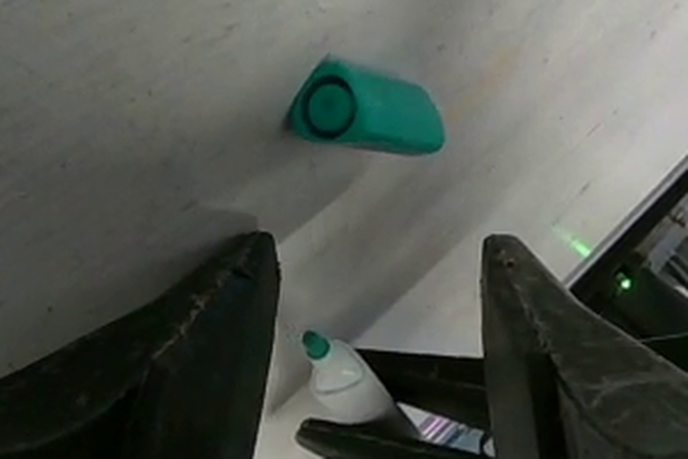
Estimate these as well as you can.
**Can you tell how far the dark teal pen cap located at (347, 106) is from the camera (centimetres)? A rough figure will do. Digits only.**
13

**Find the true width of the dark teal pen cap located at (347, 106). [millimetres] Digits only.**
12

